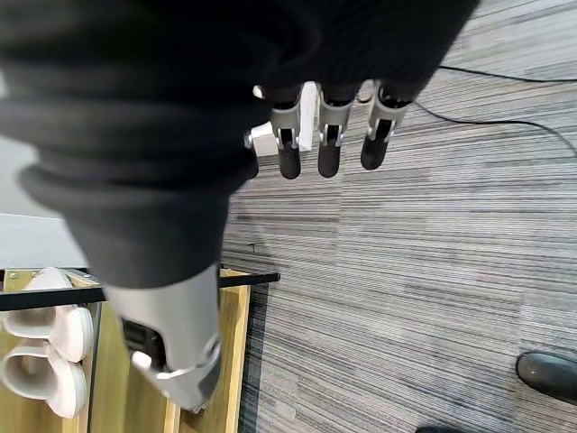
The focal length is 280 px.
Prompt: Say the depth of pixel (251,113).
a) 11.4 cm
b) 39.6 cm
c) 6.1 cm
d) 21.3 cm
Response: c

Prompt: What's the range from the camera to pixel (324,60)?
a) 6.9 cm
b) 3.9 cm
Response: a

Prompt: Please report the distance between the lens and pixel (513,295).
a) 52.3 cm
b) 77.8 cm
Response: a

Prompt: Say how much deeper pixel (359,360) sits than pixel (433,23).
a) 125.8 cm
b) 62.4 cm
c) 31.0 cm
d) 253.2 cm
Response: b

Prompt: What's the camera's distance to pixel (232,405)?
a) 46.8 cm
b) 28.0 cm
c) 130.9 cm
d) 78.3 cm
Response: d

